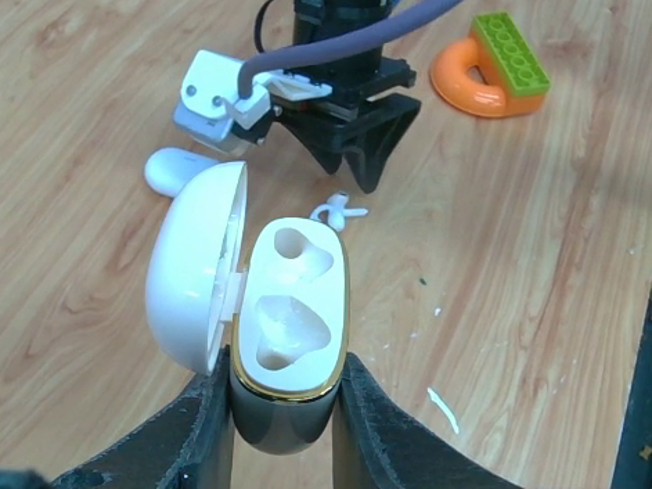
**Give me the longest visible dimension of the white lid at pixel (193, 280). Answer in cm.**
Best guess, 3.8 cm.

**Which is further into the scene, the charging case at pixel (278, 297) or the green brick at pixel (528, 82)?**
The green brick.

